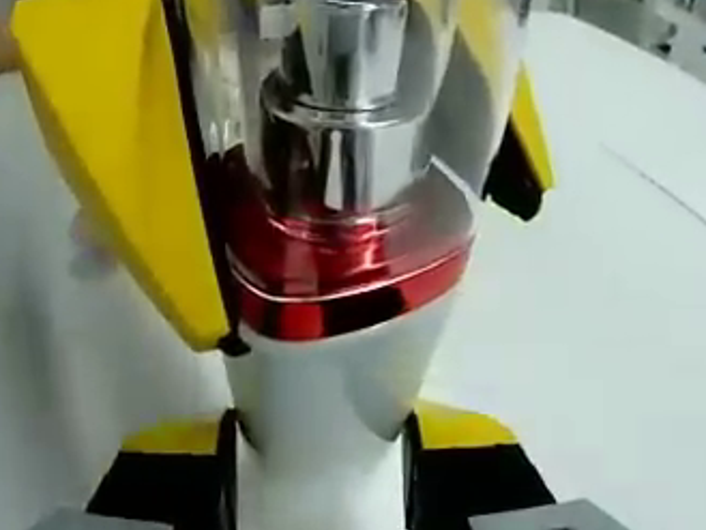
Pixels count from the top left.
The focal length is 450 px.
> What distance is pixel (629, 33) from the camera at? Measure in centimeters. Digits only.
143.9
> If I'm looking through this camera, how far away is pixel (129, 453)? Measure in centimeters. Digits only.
8.0
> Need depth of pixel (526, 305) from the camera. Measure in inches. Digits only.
9.1
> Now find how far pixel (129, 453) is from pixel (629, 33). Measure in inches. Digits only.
80.6
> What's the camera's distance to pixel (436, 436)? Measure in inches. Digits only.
3.7
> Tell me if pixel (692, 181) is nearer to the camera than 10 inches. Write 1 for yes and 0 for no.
0
